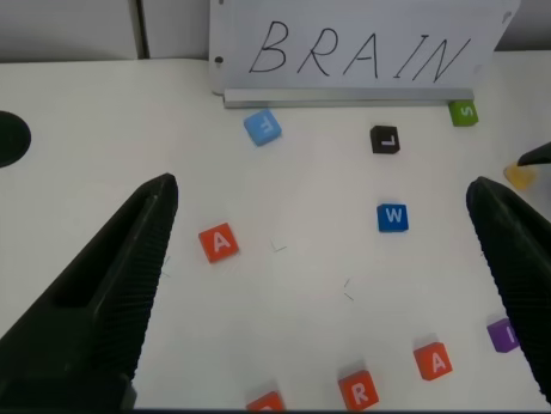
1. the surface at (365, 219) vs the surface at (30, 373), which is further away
the surface at (365, 219)
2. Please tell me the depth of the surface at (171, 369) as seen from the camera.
~35.0 centimetres
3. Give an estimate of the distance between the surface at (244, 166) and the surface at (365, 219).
~14.7 centimetres
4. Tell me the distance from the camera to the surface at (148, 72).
~42.0 centimetres
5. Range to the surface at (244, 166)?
~41.7 centimetres
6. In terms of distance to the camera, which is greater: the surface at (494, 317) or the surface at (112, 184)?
the surface at (494, 317)
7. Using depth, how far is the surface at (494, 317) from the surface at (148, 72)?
~47.9 centimetres
